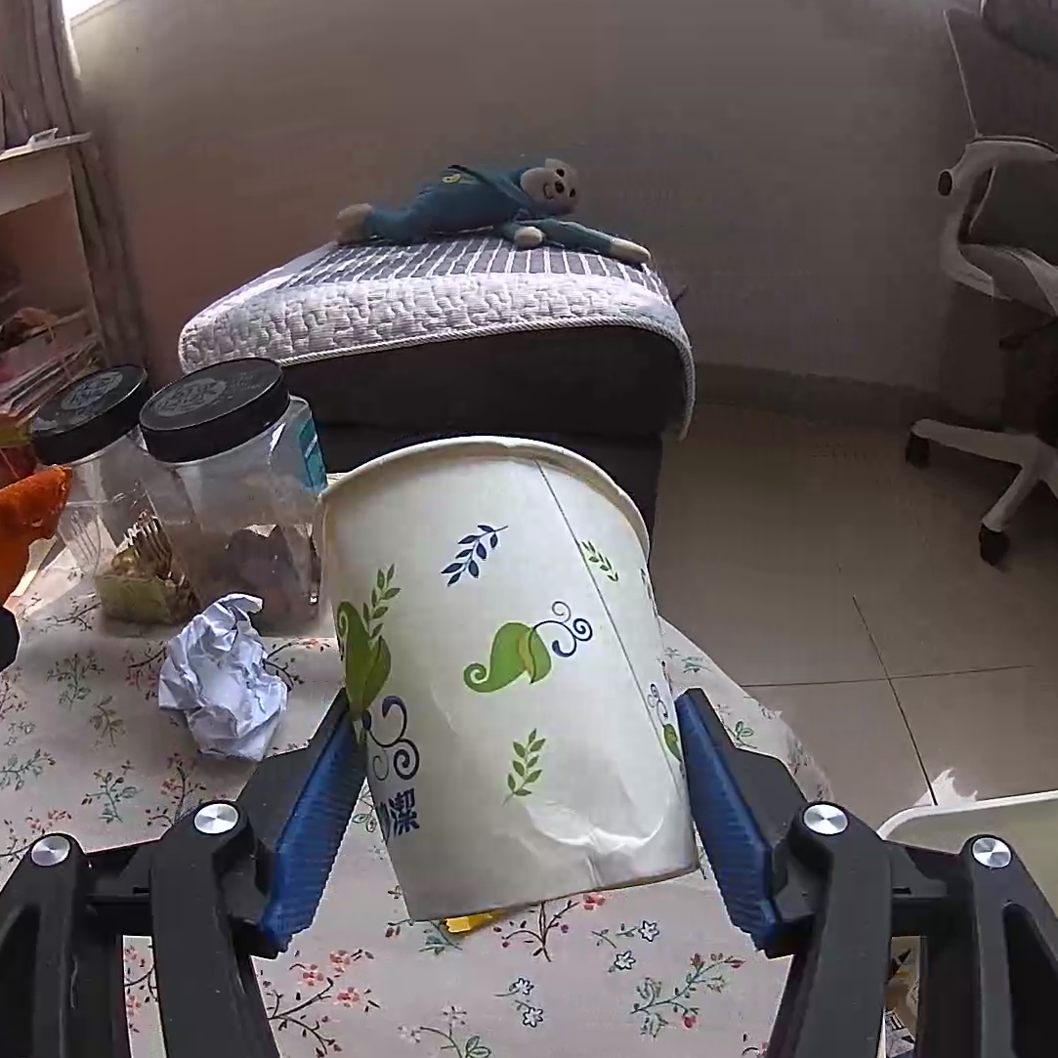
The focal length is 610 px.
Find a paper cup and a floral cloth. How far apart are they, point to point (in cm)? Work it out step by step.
Paper cup: pixel (488, 591), depth ~ 9.6 cm
Floral cloth: pixel (586, 1036), depth ~ 18.7 cm
Offset across the image ~ 19.4 cm
Depth offset = 18.7 - 9.6 = 9.1 cm
Distance = sqrt(offset across the image**2 + depth offset**2) = sqrt(19.4**2 + 9.1**2) = 21.4 cm
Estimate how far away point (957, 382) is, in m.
1.06
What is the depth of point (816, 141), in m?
0.85
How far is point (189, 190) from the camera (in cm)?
94.3
